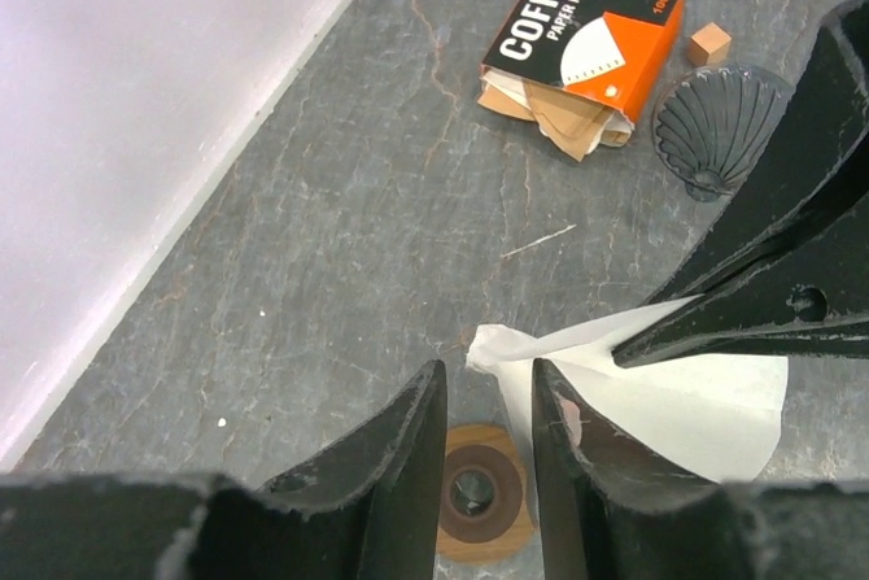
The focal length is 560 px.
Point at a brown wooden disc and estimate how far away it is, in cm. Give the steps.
Location: (483, 536)
Edge pixels: (482, 563), (495, 426)
Apparent size = √((495 - 482)² + (563 - 426)²) = 138 px
Real size ≈ 9.7 cm
Depth = focal length · real size / apparent size = 560 · 9.7 / 138 = 39.4 cm
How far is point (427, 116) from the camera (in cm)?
53.5
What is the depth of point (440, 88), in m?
0.542
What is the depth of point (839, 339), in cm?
15.4
